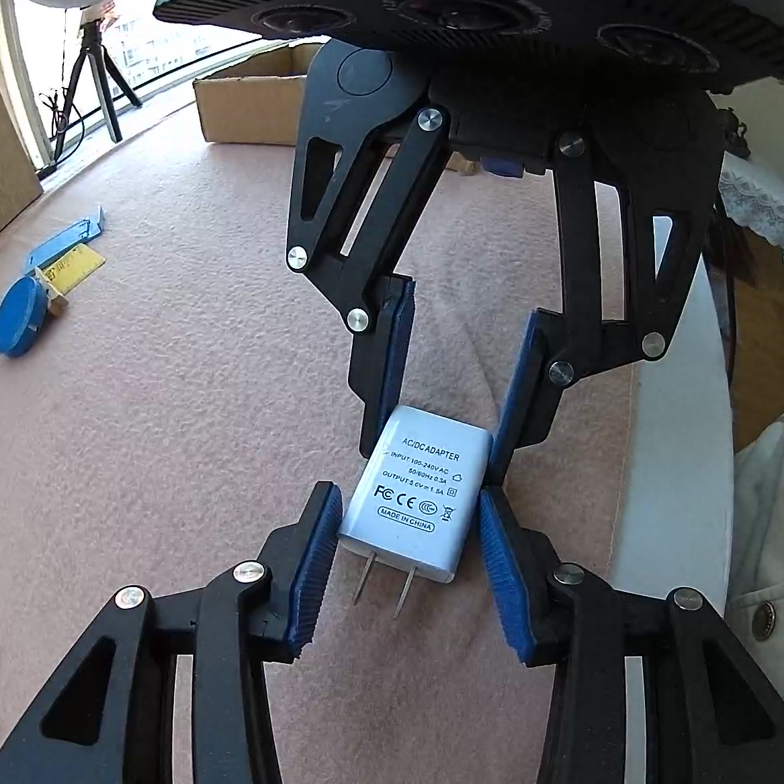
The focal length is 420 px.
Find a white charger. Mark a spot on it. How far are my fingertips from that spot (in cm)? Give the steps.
Where the fingertips would meet: at (408, 494), depth ≈ 13.1 cm
White charger: at (408, 515), depth ≈ 11.2 cm
Ahead = object depth - fingertip depth = 11.2 - 13.1 = -1.9 cm
Right of the fingertips ≈ 0.0 cm
Down from the fingertips ≈ 0.1 cm
Straight-line distance = √(ahead² + right² + down²) = √((-1.9)² + 0.0² + 0.1²) = 1.9 cm
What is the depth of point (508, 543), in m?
0.091
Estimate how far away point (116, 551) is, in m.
0.116
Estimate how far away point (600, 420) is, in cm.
15.6
